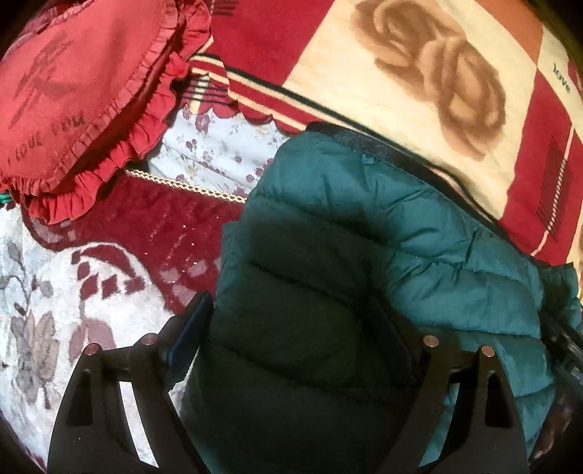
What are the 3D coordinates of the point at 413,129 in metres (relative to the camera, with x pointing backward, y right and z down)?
(-0.168, 0.115, -0.101)

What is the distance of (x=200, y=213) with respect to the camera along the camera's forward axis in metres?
0.220

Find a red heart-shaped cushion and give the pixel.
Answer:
[73,90]

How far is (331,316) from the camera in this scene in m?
0.102

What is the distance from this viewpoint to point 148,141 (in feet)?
0.681

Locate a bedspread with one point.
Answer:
(55, 309)

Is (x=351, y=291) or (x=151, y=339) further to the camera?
(x=351, y=291)

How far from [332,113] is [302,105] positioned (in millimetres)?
28

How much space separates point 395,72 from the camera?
6.09 inches

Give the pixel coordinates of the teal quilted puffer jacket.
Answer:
[364,218]

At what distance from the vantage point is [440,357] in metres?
0.057

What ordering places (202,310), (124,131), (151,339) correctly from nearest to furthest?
(151,339) < (202,310) < (124,131)

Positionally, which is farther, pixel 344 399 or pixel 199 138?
pixel 199 138

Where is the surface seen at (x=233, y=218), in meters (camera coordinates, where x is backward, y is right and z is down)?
(-0.220, -0.055, -0.020)

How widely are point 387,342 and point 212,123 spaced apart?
23.7cm

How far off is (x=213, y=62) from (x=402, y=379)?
291mm

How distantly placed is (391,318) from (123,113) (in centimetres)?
29.5

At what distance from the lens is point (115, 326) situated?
0.136 meters

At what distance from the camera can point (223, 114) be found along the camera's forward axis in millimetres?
196

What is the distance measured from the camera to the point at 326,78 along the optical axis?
0.542ft
